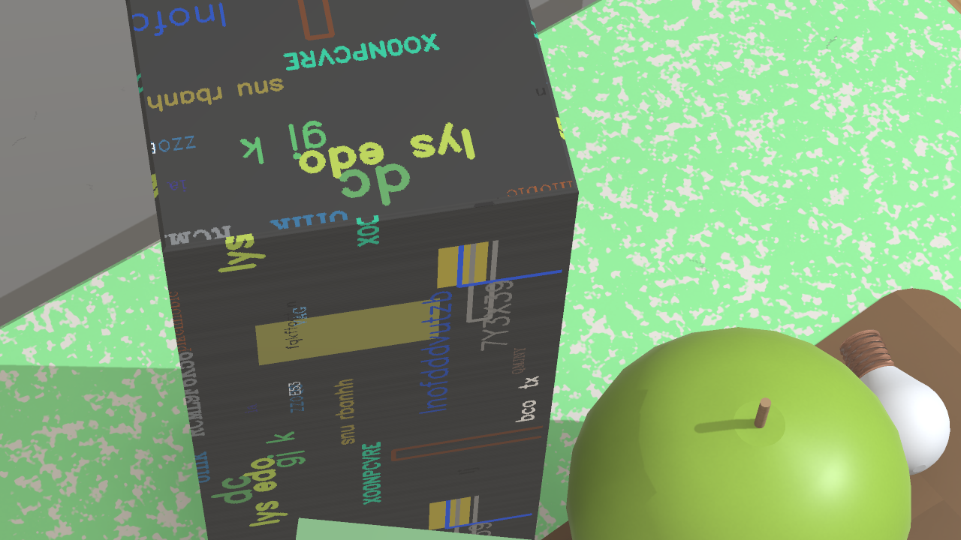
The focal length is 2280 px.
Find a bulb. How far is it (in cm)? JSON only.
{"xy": [900, 399], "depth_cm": 58.7}
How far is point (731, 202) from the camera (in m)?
0.649
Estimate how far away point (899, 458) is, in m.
0.540
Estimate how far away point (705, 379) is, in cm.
53.2
